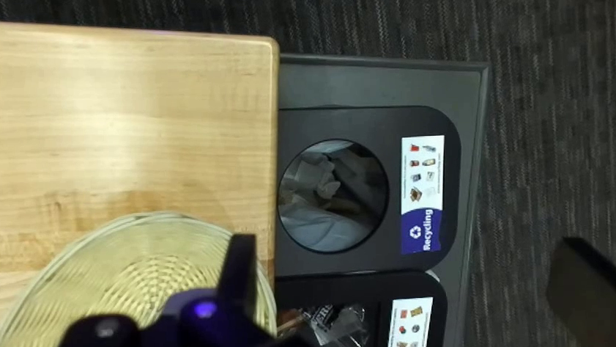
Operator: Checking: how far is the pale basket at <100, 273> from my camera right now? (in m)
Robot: 0.351 metres
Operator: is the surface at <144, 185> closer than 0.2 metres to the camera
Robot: no
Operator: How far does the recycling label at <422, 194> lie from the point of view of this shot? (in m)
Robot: 0.944 metres
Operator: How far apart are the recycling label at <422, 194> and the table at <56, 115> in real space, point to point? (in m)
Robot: 0.707 metres
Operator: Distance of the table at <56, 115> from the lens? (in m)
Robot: 0.340 metres
